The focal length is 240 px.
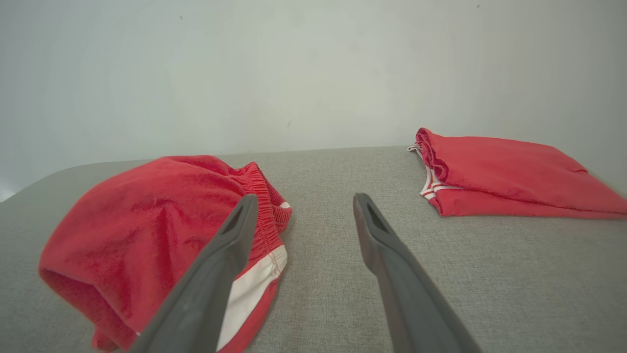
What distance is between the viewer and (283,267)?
222 millimetres

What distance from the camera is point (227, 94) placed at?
22.00 inches

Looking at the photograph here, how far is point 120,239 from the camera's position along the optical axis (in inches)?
5.49

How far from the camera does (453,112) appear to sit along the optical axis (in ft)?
1.727

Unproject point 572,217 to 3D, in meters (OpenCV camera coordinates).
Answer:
(0.280, 0.025, 0.248)

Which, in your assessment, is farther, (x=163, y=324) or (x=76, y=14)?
(x=76, y=14)

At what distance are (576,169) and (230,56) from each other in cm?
62.4

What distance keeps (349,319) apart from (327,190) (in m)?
0.167

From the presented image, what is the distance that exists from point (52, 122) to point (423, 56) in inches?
38.48

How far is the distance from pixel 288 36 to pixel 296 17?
0.114 ft

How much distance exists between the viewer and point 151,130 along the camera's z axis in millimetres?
629

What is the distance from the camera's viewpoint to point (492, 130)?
0.539m

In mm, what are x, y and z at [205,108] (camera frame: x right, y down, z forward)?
(-264, -210, 583)

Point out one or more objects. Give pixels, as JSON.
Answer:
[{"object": "gathered elastic waistband", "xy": [262, 196]}]

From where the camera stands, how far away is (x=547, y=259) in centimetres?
21.1

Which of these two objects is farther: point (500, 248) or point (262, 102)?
point (262, 102)

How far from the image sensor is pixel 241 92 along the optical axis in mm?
554
